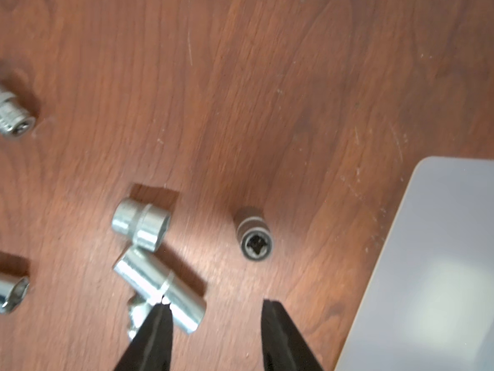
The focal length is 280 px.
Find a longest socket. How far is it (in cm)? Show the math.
Location: (153, 280)
Endpoints: (123, 254), (199, 323)
Size in pixels = √((199 - 123)² + (323 - 254)²) = 103 px
Actual size ≈ 4.8 cm
Depth = focal length × actual size / size in pixels = 280 × 4.8 / 103 = 13.0 cm
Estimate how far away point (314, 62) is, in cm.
13.3
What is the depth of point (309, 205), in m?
0.14
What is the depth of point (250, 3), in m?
0.13
